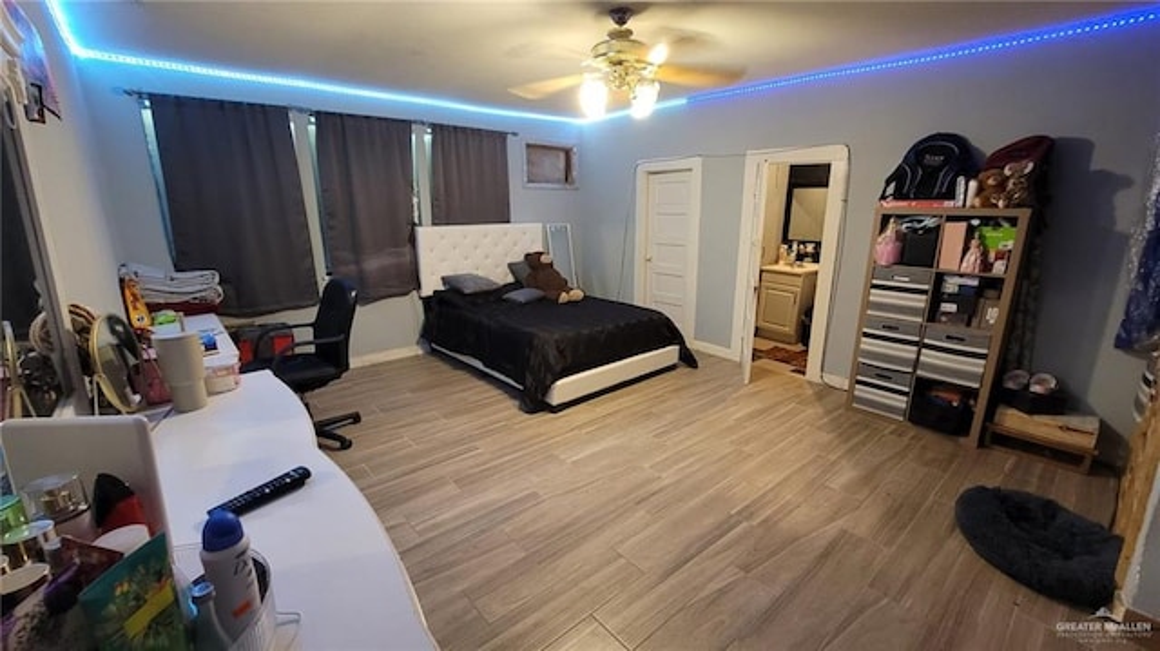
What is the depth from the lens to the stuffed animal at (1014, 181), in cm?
263.1
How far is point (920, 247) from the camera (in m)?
2.984
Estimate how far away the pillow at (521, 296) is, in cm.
446.5
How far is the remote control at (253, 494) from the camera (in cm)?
109.6
